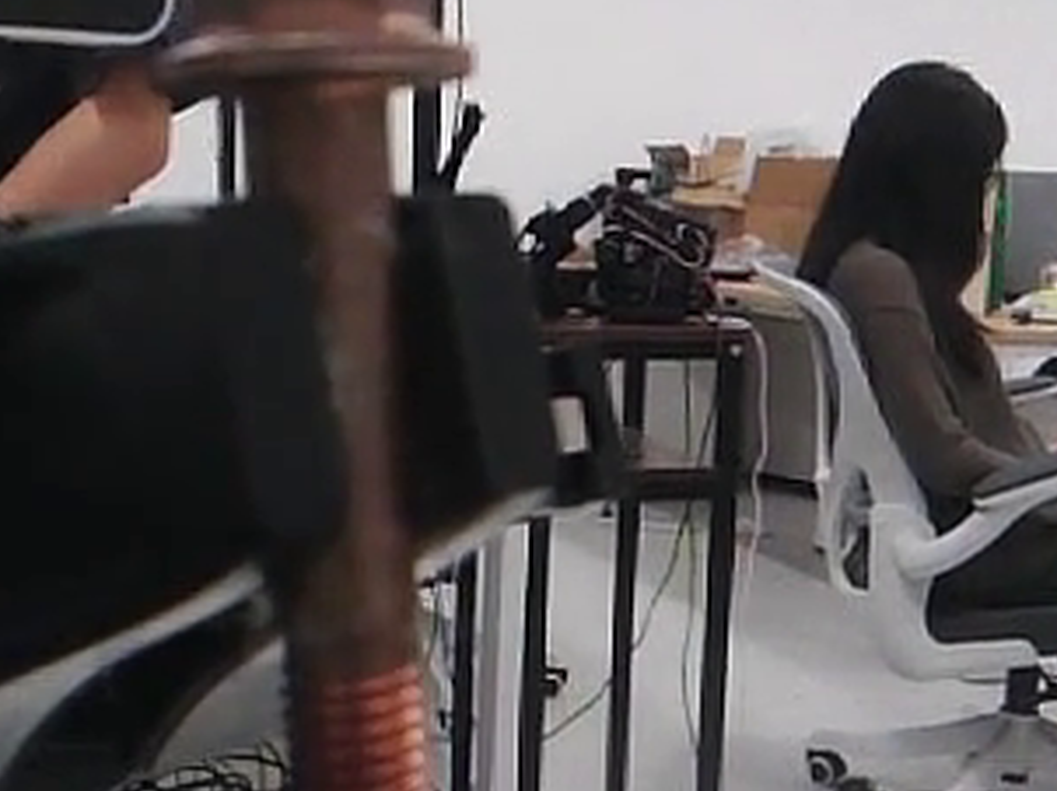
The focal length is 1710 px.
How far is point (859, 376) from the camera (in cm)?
266.8
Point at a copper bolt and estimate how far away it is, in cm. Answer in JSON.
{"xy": [316, 26], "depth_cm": 9.9}
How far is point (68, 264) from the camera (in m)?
0.122
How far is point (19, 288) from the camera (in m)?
0.127
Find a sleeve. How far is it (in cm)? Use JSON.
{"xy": [946, 456], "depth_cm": 256.1}
